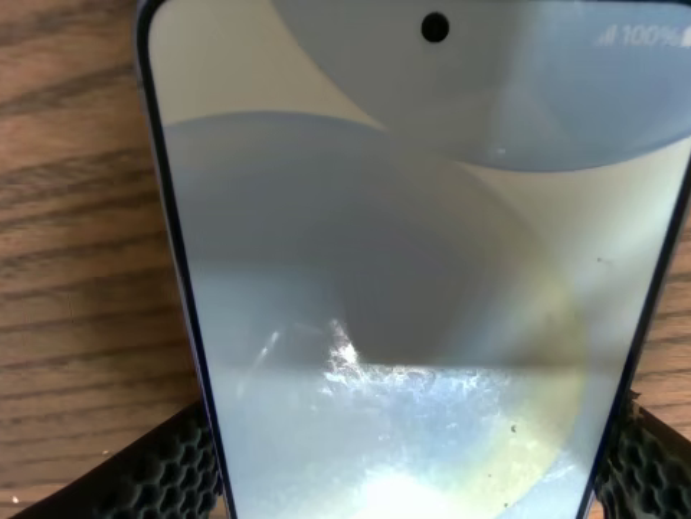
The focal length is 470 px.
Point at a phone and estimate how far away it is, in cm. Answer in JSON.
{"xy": [434, 260], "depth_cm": 6.9}
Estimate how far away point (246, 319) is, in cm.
7.4
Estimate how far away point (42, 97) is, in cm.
6.9
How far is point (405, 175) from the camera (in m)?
0.063
